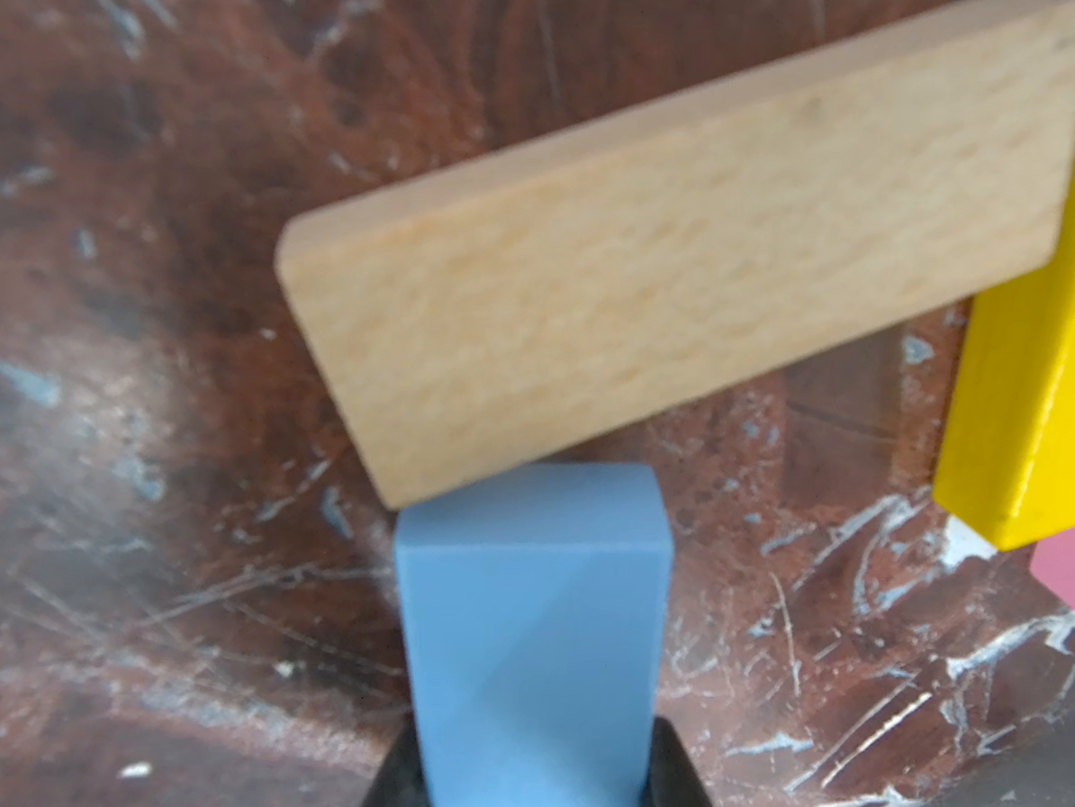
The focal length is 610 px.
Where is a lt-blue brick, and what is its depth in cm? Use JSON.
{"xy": [533, 558], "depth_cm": 6.3}
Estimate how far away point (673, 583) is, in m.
0.10
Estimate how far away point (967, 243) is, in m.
0.06
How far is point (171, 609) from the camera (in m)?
0.07
